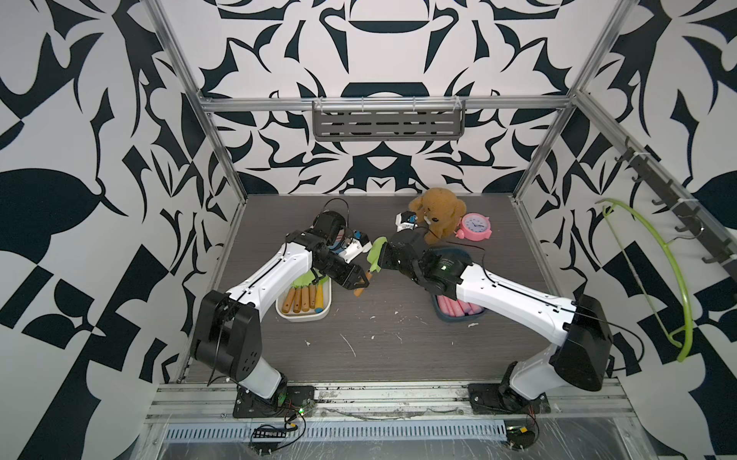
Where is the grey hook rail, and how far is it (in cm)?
(721, 250), 51.4 cm
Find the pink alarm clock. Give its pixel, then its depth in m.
(473, 226), 1.101 m
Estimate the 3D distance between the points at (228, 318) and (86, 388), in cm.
37.7
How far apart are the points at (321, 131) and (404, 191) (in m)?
0.46
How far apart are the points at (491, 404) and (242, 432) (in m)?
0.63
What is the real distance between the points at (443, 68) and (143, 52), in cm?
82.7
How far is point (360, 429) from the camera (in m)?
0.72
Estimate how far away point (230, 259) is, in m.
1.04
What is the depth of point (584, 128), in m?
0.88
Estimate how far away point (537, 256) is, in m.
1.08
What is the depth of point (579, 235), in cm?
92.6
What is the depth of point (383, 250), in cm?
69.0
